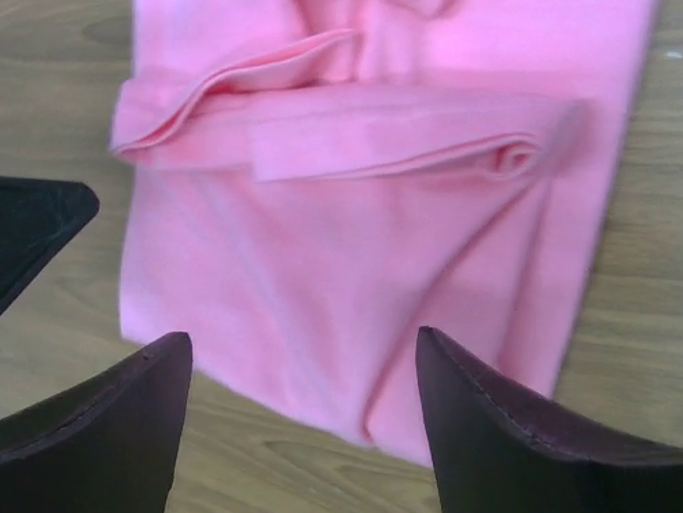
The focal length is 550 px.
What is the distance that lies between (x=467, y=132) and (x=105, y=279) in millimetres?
237

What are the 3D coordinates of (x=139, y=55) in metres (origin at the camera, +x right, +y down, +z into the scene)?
(-0.099, -0.098, 0.264)

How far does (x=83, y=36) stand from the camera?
0.281 metres

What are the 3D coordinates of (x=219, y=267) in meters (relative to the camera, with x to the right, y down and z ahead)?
(-0.057, 0.005, 0.250)

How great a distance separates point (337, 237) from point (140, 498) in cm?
13.8

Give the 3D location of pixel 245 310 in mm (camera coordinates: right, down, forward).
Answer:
(-44, 25, 247)

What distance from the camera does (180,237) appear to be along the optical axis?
0.846 feet

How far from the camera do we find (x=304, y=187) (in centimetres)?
22.8

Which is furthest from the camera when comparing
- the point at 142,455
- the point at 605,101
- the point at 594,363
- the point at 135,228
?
the point at 135,228

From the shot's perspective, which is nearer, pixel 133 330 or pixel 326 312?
pixel 326 312

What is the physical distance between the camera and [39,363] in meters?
0.379

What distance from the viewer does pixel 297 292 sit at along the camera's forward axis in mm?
226

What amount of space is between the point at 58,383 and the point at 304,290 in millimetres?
246

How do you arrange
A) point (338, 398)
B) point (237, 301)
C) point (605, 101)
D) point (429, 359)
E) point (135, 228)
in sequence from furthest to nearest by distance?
point (135, 228) → point (237, 301) → point (338, 398) → point (605, 101) → point (429, 359)

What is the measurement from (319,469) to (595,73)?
0.695 ft

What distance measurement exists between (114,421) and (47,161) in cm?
28.0

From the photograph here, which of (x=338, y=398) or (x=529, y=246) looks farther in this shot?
(x=338, y=398)

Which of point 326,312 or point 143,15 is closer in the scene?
point 326,312

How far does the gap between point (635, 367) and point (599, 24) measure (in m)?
0.113

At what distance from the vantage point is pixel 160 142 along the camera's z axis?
0.241 metres

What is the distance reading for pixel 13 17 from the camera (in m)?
0.305

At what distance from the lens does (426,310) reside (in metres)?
0.219

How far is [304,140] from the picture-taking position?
0.210m
